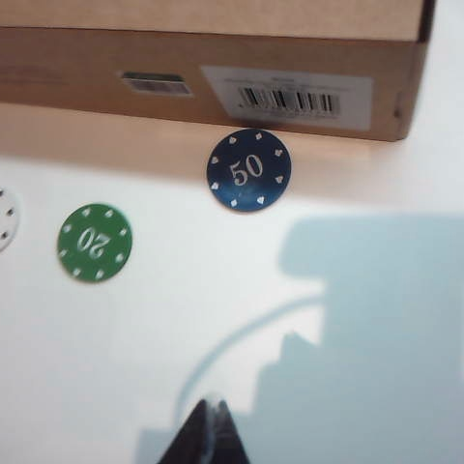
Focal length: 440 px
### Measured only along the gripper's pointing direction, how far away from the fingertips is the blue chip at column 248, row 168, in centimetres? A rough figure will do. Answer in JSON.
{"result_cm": 12}

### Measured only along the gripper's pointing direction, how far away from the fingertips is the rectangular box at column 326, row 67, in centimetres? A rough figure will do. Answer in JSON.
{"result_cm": 8}

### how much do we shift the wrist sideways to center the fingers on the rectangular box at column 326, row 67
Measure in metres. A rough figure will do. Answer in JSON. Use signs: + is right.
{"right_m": 0.03}

